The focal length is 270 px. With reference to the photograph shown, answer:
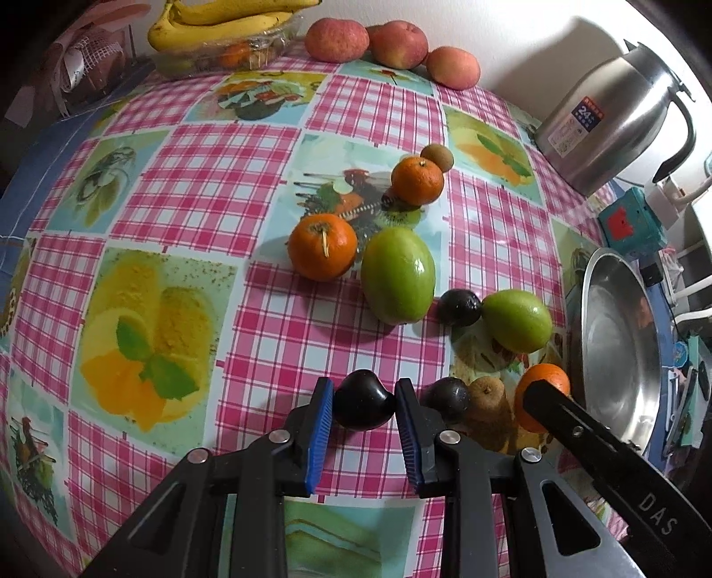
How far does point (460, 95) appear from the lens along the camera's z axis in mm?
256

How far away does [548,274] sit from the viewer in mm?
195

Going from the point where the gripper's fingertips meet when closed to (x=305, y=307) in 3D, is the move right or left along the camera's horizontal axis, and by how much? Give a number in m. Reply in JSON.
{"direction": "left", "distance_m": 0.030}

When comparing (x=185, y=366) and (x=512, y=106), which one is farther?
(x=512, y=106)

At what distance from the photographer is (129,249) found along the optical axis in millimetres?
132

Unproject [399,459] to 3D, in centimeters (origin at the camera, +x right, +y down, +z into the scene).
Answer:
(2.2, 8.1, 13.5)

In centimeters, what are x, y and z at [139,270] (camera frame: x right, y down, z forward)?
(-14.1, -2.7, 13.1)

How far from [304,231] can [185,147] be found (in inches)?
6.04

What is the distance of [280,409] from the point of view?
131mm

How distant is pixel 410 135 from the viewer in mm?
201

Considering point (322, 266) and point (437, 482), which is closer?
point (437, 482)

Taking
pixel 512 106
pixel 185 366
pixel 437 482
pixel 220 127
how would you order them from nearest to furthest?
1. pixel 437 482
2. pixel 185 366
3. pixel 220 127
4. pixel 512 106

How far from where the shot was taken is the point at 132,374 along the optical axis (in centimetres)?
11.5

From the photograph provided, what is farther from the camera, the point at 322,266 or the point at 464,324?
the point at 464,324

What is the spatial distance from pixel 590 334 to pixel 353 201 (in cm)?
24.5

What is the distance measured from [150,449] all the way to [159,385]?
40 millimetres

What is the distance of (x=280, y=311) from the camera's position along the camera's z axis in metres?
0.14

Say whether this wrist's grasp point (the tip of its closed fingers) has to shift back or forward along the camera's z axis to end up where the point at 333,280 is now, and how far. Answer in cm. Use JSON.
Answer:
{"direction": "forward", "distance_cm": 2.5}

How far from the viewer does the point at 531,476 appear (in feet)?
0.18

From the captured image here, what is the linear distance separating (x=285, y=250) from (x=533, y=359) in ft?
0.61

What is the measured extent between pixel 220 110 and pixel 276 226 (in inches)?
6.00

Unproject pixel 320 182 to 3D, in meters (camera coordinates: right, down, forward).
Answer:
(-0.028, -0.091, 0.172)

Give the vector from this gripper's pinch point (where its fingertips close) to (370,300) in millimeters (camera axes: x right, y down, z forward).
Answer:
(5, -41, 6)

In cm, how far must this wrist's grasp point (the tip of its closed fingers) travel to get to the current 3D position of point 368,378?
1.4

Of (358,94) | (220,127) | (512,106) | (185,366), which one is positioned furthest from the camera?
(512,106)

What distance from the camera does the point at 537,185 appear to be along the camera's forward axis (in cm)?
22.8

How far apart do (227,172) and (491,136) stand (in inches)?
10.69
